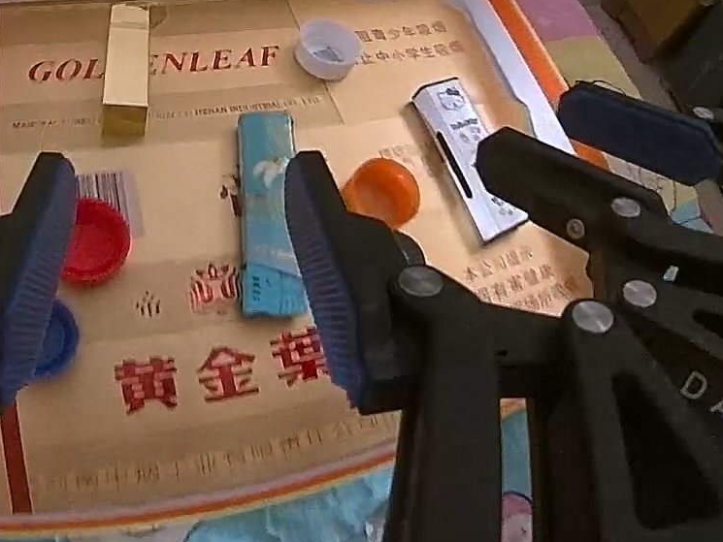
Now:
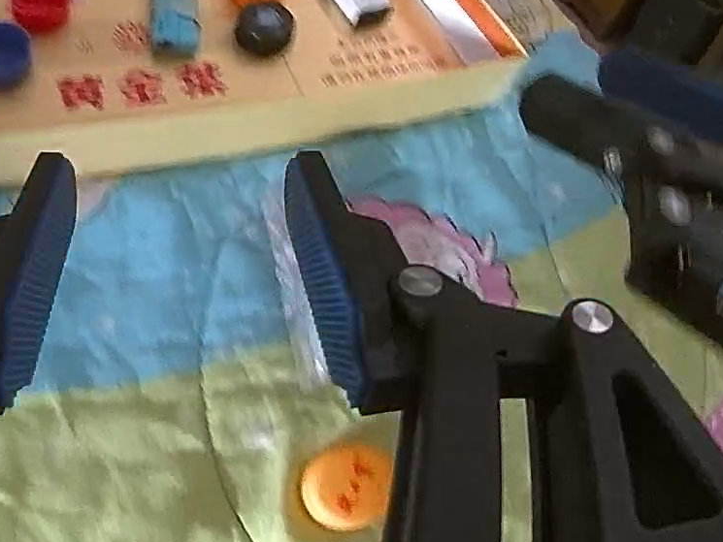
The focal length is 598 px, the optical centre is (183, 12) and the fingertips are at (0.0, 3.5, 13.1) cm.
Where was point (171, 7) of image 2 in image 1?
[271, 256]
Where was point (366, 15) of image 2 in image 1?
[501, 232]
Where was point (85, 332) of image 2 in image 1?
out of view
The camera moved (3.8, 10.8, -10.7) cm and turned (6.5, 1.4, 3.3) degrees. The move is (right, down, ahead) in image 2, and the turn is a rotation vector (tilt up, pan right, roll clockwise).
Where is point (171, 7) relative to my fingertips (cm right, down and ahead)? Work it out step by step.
Match in image 1: (271, 256)
Lens distortion: large, but it mostly cancels out here
With the camera's turn undone = (271, 256) rotated by (-6.5, -1.4, -3.3) degrees = (277, 333)
Parallax in y = 333 - 7 = 326 px
Pixels from centre = 333 - 12 = 321 px
Depth = (focal length · move down - pixels from centre · move ahead) / parallax = (598 · 10.8 - 321 · (-10.7)) / 326 = (6458.4 - (-3434.7)) / 326 = 9893.1 / 326 = 30.3 cm
Right of the camera = (x - centre x) · depth / focal length = (171 - 183) · 30.3 / 598 = -0.6 cm
Down from the camera = (y - centre y) · depth / focal length = (7 - 12) · 30.3 / 598 = -0.3 cm
From the fingertips = (right, down, depth) - fingertips = (-0.6, -0.3, 30.3) - (0.0, 3.5, 13.1) = (-0.6, -3.8, 17.2) cm
Between the fingers? no
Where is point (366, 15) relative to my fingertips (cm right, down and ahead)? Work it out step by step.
Match in image 1: (501, 232)
Lens distortion: too large to triangulate
Depth ≈ 31.4 cm
Right of the camera ≈ 9.9 cm
Down from the camera ≈ 0.1 cm
From the fingertips = (right, down, depth) - fingertips = (9.9, 0.1, 31.4) - (0.0, 3.5, 13.1) = (9.9, -3.4, 18.3) cm
Between the fingers? no
